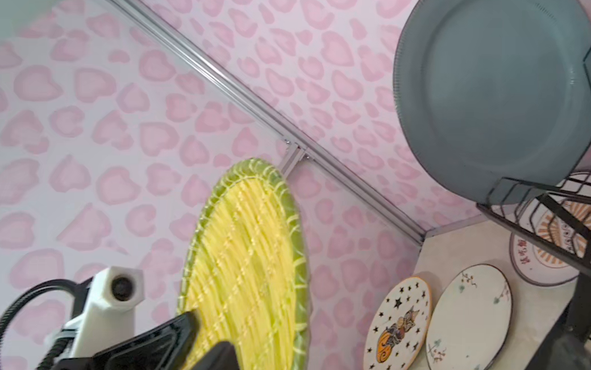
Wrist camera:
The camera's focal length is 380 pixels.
**How far off is the surface at column 257, row 137 from whoever took this picture? Tell me briefly.**
About 37.8 inches from the camera.

**Give an estimate of the distance between the surface at column 257, row 137 and the surface at column 152, row 5. Tell me briefly.**
Around 13.6 inches.

**Which is more close to camera, the surface at column 36, row 173 or the surface at column 536, row 122? Tell me briefly.**
That would be the surface at column 536, row 122.

